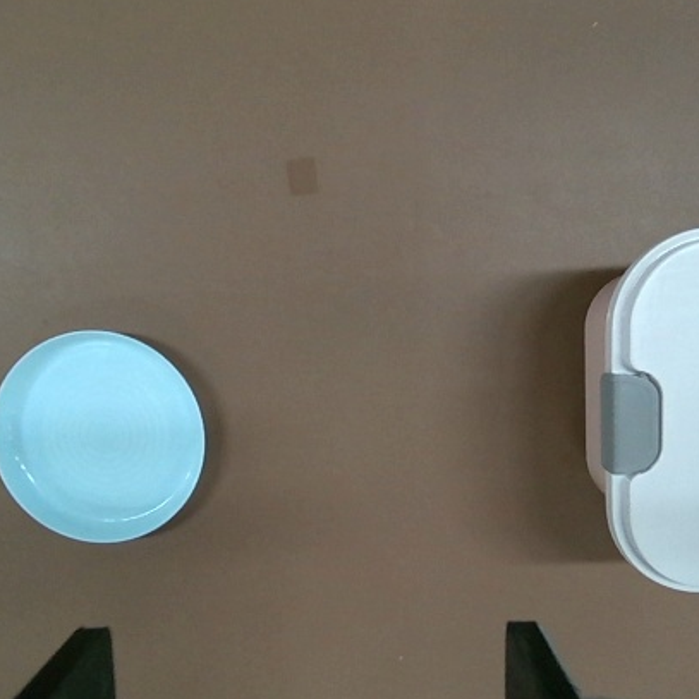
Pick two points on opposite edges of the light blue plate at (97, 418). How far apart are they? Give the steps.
Real size: about 18.5 cm
Edge pixels: (97, 332), (97, 541)
Size in pixels = 541 - 332 = 209 px
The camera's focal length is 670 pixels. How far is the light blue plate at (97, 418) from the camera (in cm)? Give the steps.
Distance from the camera = focal length * real size / size in pixels = 670 * 18.5 / 209 = 59.3 cm
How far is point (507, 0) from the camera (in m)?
0.532
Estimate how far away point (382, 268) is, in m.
0.563
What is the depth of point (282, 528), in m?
0.596
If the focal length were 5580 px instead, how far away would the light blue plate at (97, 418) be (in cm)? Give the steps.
Distance from the camera = focal length * real size / size in pixels = 5580 * 18.5 / 209 = 493.9 cm
